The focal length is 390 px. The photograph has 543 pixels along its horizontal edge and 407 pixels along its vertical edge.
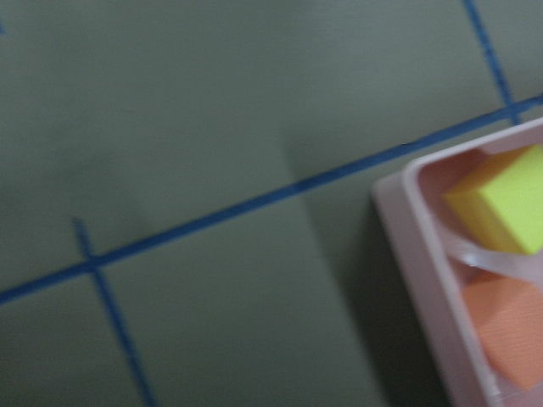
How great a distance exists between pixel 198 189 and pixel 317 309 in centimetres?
15.0

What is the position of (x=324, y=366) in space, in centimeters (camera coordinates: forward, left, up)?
(35.2, -4.7, -14.4)

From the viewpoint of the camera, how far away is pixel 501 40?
0.36 metres

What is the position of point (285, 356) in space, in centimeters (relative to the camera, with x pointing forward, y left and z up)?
(35.1, -1.2, -13.4)

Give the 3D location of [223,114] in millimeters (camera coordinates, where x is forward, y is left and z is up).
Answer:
(349, 43, 81)

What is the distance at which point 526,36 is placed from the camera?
1.194 feet

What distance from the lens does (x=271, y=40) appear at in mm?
354

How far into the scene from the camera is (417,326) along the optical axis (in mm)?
359

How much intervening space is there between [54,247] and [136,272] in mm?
74

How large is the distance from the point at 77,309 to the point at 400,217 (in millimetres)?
291

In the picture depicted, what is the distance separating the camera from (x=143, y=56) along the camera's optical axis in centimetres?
34.8

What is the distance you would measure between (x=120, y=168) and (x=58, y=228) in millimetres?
75

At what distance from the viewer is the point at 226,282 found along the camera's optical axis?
1.143ft

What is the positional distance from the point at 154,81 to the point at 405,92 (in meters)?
0.23

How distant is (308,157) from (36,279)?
0.26 meters

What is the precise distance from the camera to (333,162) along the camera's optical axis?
35.4 cm

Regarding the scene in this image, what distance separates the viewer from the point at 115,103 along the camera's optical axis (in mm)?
347

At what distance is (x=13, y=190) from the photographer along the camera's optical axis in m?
0.34
